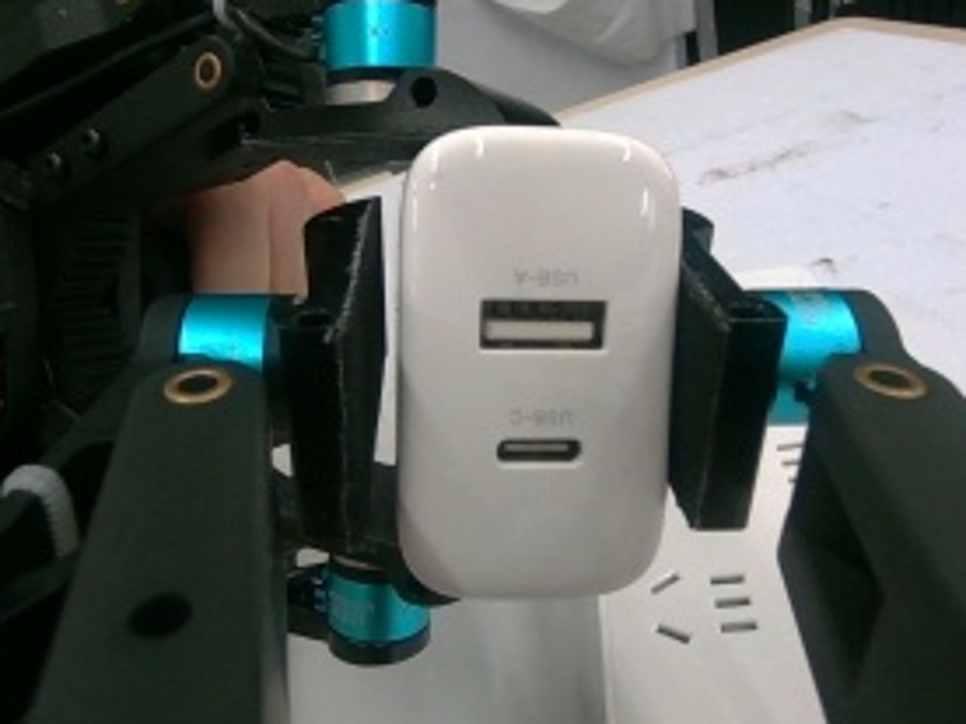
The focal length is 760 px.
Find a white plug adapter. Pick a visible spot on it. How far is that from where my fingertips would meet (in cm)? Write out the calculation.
Where the fingertips would meet: pixel (500, 347), depth: about 11.2 cm
White plug adapter: pixel (540, 225), depth: about 8.5 cm
Ahead = object depth - fingertip depth = 8.5 - 11.2 = -2.7 cm
Right of the fingertips: about 0.2 cm
Down from the fingertips: about -1.5 cm
Straight-line distance = sqrt(ahead^2 + right^2 + down^2) = sqrt((-2.7)^2 + 0.2^2 + (-1.5)^2) = 3.1 cm
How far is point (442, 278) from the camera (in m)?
0.084
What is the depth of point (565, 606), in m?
0.217
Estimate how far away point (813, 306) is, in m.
0.088
